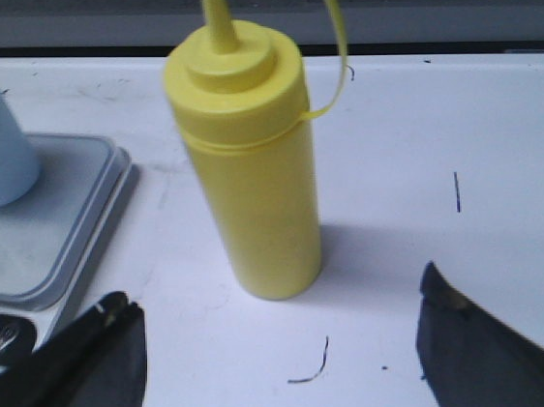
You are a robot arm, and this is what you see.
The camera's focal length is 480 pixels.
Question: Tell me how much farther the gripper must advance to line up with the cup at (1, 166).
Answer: 8 in

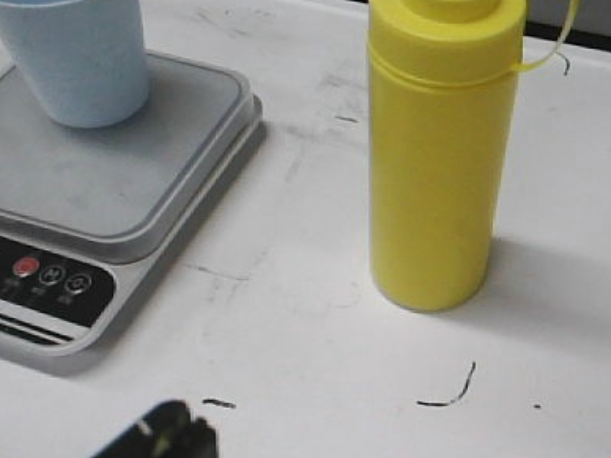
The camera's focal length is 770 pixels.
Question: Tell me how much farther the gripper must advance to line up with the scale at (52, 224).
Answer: 10 in

